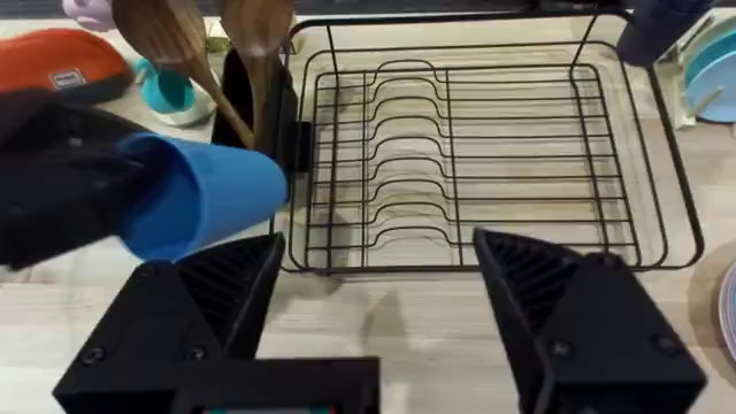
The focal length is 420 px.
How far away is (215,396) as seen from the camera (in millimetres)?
99

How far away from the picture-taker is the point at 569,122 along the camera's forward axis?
1.733 ft

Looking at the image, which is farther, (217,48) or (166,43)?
(217,48)

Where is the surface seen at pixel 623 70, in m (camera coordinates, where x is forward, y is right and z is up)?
(0.546, 0.326, 0.170)

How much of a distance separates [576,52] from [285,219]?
44.1 centimetres

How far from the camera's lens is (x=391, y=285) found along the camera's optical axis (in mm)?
469

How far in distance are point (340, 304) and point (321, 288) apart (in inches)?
1.13

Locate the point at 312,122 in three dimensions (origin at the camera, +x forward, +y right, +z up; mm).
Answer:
(523, -76, 98)

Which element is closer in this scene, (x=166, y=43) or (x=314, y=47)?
(x=166, y=43)

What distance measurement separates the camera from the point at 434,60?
573 millimetres

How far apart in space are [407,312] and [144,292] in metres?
0.35

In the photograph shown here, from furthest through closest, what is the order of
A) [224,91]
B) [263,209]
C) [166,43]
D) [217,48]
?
[217,48], [224,91], [166,43], [263,209]

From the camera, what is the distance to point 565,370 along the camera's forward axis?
4.14 inches

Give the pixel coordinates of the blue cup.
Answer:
[201,196]

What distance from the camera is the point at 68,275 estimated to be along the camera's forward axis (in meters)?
0.50

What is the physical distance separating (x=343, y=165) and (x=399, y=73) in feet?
0.51

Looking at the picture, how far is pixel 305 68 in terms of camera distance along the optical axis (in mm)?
563

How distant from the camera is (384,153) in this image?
1.729 feet

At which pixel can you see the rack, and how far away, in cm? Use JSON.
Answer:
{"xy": [483, 151], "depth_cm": 52.0}
